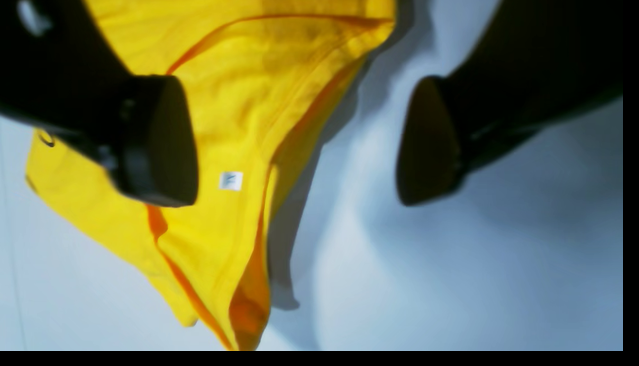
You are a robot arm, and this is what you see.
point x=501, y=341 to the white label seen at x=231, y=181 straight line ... 7.1 inches
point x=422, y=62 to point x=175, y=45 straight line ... 5.6 inches
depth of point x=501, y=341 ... 7.0 inches
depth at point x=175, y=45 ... 7.2 inches
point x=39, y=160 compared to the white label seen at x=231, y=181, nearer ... The white label seen at x=231, y=181
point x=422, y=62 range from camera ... 6.5 inches
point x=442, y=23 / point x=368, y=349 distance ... 7.7 inches
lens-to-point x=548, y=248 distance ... 6.5 inches
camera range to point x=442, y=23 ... 6.4 inches
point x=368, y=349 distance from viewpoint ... 7.7 inches
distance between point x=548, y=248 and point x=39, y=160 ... 14.4 inches
